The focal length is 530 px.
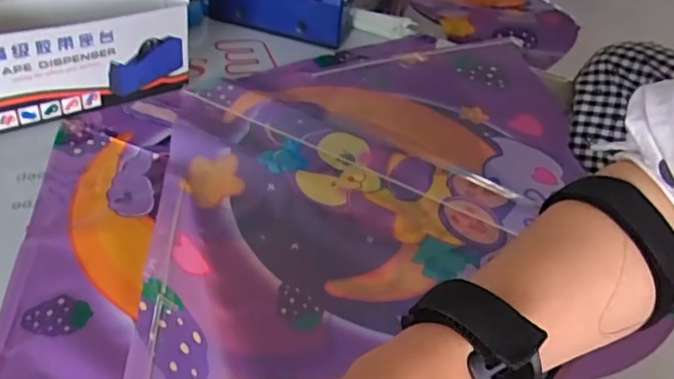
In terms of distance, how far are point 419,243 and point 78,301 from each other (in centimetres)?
27.9

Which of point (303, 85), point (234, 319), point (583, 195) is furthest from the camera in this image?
point (303, 85)

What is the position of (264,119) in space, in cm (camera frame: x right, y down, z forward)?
(-8.1, -7.8, 58.4)

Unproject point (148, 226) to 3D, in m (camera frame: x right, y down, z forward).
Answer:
(-0.161, 0.031, 0.449)

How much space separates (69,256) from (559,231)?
0.35m

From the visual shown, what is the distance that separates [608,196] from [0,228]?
44.4 centimetres

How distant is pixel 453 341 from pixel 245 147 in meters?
0.37

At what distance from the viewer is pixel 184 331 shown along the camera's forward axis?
0.35 m

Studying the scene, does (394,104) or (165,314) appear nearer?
(165,314)

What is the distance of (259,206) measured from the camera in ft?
1.60

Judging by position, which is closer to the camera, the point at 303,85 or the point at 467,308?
the point at 467,308

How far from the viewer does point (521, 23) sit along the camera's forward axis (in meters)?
0.99

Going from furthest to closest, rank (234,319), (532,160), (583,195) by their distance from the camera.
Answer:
(532,160) > (234,319) > (583,195)

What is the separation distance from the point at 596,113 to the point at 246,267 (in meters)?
0.48

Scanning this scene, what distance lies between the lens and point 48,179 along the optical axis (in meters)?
0.47

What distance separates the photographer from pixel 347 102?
64.8 cm

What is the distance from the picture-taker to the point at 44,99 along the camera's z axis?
0.52 meters

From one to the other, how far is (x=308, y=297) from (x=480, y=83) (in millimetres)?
439

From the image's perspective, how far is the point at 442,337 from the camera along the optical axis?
0.739 feet

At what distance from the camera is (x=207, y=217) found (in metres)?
0.47

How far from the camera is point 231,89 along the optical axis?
24.29 inches

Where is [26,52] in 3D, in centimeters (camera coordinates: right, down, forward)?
(-29.1, -12.8, 47.8)

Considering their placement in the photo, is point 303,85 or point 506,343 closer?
point 506,343
